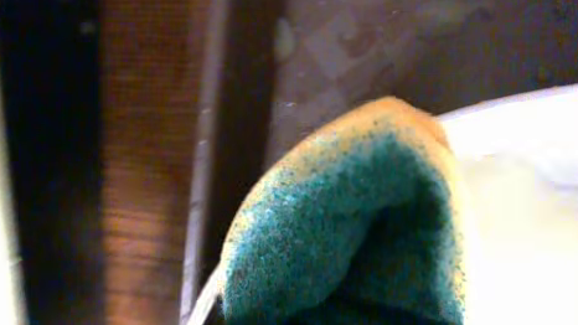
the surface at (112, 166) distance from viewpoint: 12 cm.
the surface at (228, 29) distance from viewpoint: 10 cm.
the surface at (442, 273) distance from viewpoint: 10 cm.
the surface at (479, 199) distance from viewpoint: 10 cm.
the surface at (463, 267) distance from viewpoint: 10 cm.
